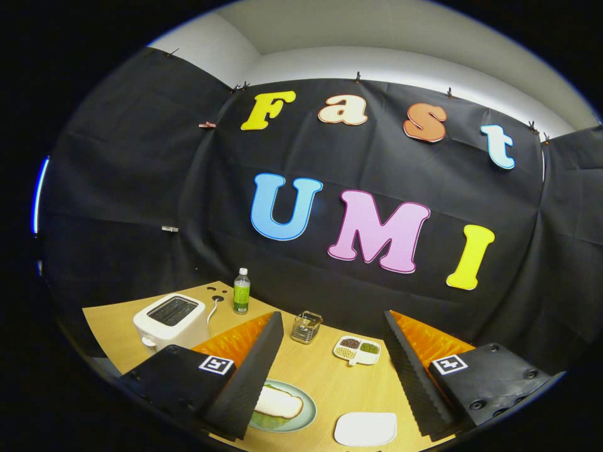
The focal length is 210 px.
How far is pixel (488,256) from me, looking through this camera?
[A] 37 cm
[B] 54 cm
[C] 79 cm
Answer:
B
Need depth of pixel (291,107) from the camera.
[A] 156 cm
[B] 91 cm
[C] 269 cm
Answer:
B
Say how far pixel (386,226) is from pixel (274,218).
[A] 206 cm
[B] 97 cm
[C] 46 cm
Answer:
C
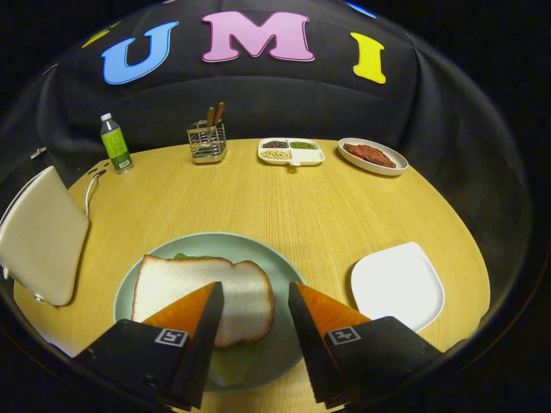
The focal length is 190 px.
How far is the wooden table seen at (287,201) from me, looking through this camera?
[A] 31 cm
[B] 58 cm
Answer:
A
Need depth of the divided dish seen at (291,151) from the camera.
[A] 12 cm
[B] 27 cm
[C] 18 cm
[D] 42 cm
Answer:
D
Say how far the wooden table seen at (287,201) is from the pale green plate seen at (281,269).
[A] 15 cm
[B] 26 cm
Answer:
A
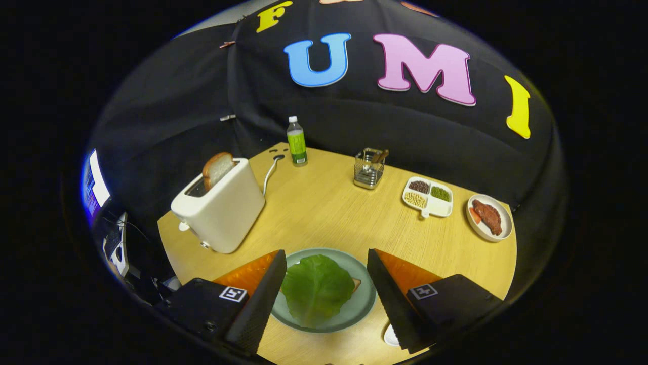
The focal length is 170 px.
How far is the white toaster seen at (223,209) from me, looking through this camera?
[A] 141 cm
[B] 47 cm
[C] 27 cm
[D] 81 cm
Answer:
C
Need depth of the grey-green plate seen at (362,304) from the camera.
[A] 70 cm
[B] 21 cm
[C] 39 cm
Answer:
B
Say how far the green-labelled bottle seen at (296,142) is from the grey-green plate seen at (362,304).
[A] 26 cm
[B] 55 cm
[C] 12 cm
Answer:
B
